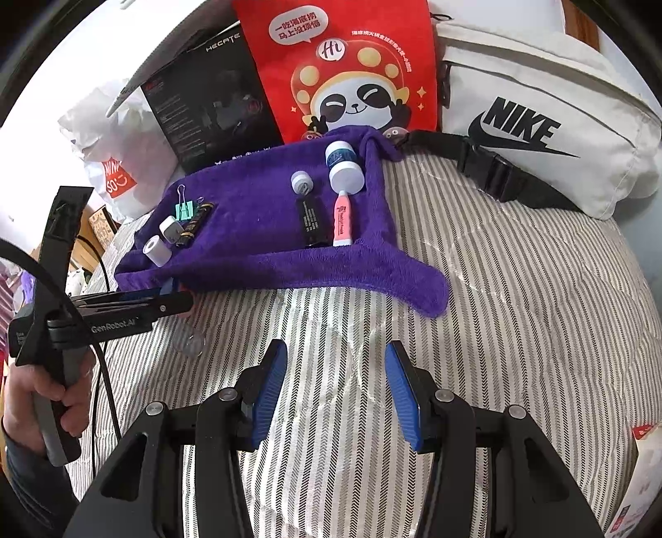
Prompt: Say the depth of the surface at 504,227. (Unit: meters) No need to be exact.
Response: Roughly 0.20 meters.

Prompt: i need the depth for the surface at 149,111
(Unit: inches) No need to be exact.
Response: It's roughly 11 inches from the lens.

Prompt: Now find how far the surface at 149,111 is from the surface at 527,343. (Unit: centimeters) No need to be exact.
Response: Roughly 61 centimeters.

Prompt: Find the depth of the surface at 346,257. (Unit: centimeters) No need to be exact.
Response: The camera is 17 centimeters from the surface at 346,257.

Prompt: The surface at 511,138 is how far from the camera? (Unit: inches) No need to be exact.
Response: It's about 8 inches away.

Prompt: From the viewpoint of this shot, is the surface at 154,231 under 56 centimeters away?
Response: yes

